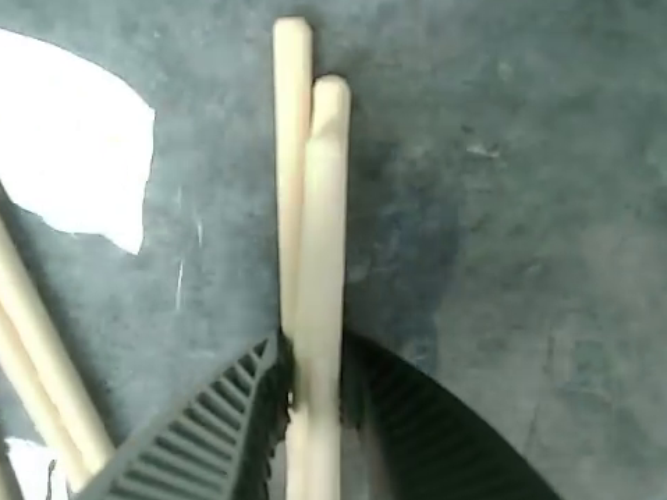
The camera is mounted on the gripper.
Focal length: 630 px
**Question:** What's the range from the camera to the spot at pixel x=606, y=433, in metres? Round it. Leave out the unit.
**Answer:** 0.13

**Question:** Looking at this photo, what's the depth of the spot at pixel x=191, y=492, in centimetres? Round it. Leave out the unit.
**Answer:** 8

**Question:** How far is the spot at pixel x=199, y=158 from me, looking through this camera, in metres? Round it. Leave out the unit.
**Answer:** 0.10

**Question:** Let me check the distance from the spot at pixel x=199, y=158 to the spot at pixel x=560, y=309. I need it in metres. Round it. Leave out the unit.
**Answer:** 0.07

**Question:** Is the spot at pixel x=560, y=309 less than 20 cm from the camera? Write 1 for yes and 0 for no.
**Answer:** 1

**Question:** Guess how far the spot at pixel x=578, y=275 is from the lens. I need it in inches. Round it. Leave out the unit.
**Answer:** 4

